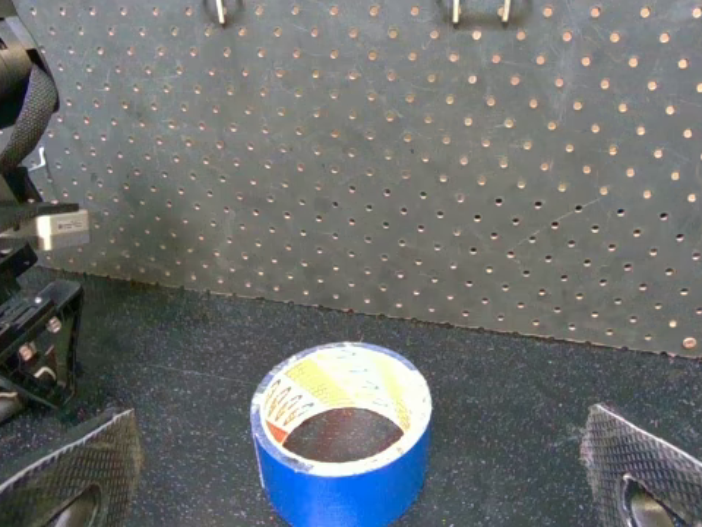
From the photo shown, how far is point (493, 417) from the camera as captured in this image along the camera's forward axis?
292 millimetres

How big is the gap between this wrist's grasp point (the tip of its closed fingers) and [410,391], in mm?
166

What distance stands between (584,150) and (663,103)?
47 mm

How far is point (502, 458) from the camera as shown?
0.266 metres

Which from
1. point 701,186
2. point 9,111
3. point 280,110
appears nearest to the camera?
point 9,111

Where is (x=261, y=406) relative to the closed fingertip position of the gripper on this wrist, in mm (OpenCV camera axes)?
(-47, 40, 140)

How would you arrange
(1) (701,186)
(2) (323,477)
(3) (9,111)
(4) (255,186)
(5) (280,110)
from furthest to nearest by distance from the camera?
1. (4) (255,186)
2. (5) (280,110)
3. (1) (701,186)
4. (3) (9,111)
5. (2) (323,477)

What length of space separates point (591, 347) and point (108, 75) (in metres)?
0.412

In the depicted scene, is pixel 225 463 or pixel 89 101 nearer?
pixel 225 463

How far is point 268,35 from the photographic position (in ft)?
1.047

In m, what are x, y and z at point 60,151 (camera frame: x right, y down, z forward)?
(-0.242, -0.093, 0.404)

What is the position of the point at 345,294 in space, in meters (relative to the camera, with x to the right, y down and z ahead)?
(-0.004, 0.026, 0.388)

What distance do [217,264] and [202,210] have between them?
0.158 ft

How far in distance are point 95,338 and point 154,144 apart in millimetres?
157

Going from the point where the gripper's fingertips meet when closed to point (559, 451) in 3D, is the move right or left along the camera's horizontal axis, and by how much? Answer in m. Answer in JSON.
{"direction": "right", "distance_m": 0.117}

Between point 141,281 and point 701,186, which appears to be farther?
point 141,281

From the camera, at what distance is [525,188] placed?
31.4 cm

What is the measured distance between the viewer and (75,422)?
30.0 cm

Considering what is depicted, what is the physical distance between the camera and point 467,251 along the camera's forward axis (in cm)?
34.4

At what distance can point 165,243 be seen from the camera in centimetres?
41.5

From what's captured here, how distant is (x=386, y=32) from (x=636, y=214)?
19.6cm

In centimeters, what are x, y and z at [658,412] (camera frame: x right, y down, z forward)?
(19.2, 9.3, 29.1)

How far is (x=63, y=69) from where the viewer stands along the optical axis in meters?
0.372

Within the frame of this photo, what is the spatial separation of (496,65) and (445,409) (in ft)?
0.702

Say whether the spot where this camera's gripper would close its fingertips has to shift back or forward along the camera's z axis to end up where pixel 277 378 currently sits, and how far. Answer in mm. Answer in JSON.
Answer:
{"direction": "forward", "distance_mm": 154}

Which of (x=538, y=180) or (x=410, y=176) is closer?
(x=538, y=180)

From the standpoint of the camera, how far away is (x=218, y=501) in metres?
0.251
